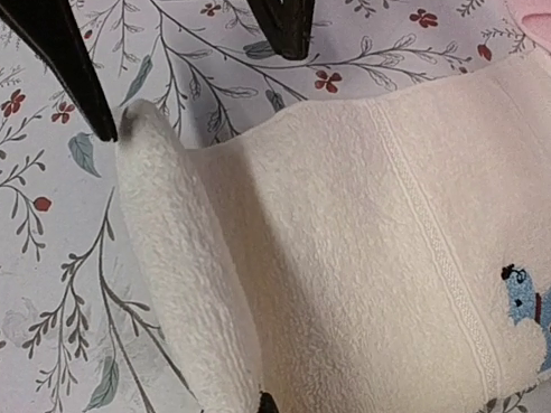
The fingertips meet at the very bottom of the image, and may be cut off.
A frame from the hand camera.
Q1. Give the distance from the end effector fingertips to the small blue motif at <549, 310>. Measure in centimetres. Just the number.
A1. 11.7

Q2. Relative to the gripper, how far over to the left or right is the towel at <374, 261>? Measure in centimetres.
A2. right: 4.7

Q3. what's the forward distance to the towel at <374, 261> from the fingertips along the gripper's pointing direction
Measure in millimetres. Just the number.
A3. 45

